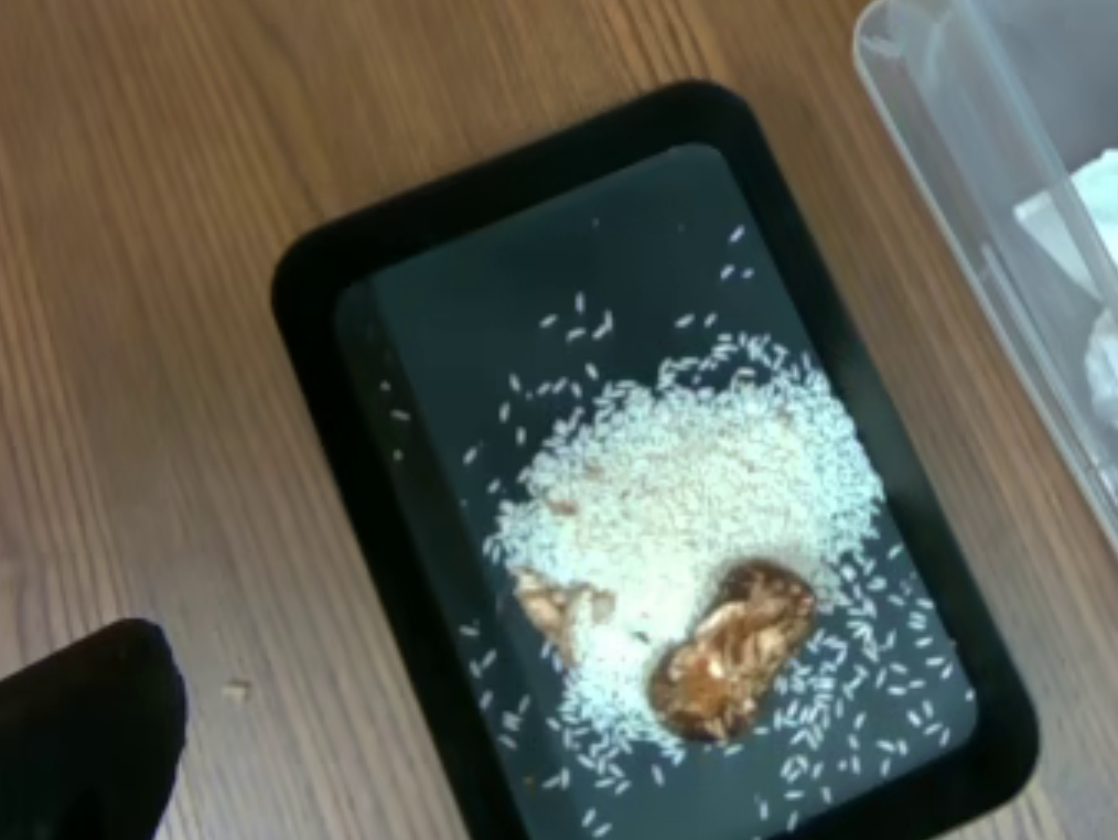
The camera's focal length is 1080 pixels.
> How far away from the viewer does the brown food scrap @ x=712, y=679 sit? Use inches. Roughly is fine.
15 in
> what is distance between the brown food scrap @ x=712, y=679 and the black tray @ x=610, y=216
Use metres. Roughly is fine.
0.18 m
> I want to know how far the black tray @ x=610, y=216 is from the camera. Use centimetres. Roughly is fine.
42 cm
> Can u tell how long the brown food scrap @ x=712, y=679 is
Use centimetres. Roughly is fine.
7 cm
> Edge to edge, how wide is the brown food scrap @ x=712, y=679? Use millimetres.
33 mm
